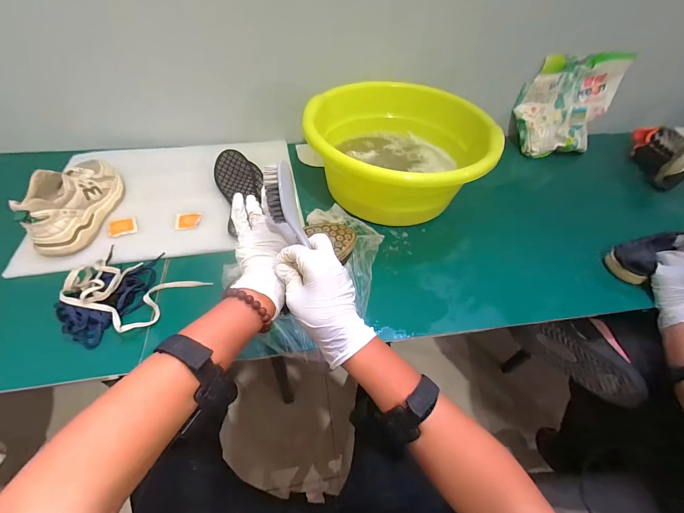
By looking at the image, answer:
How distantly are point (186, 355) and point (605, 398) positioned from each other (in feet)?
2.391

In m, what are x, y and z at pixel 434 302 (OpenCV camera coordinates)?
(0.168, 0.084, 0.545)

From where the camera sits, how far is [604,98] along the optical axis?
31.22 inches

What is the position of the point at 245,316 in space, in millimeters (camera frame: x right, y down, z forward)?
(-104, 64, 323)

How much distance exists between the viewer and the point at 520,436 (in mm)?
1030

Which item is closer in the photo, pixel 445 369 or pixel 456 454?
pixel 456 454

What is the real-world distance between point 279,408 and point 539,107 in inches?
48.61

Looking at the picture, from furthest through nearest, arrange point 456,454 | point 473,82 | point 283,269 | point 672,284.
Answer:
point 473,82, point 672,284, point 283,269, point 456,454

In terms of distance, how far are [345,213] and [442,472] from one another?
467 mm

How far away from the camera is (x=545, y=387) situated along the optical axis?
1.118 metres

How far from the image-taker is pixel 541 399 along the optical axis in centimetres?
114.8

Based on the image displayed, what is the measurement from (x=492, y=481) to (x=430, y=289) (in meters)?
0.312

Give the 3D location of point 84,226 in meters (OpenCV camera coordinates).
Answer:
(-0.469, -0.055, 0.549)

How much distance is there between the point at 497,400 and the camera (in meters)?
1.093

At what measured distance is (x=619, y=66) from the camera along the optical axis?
0.755 m

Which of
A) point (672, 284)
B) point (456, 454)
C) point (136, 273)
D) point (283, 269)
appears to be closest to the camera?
point (456, 454)

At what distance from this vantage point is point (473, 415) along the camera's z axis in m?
1.084

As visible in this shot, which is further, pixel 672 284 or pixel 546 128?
pixel 546 128

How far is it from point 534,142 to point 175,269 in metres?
0.931

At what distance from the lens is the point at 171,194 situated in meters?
0.662

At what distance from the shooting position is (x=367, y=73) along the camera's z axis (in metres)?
0.953

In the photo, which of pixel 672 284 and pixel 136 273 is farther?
pixel 672 284

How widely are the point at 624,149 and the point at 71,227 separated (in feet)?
4.417
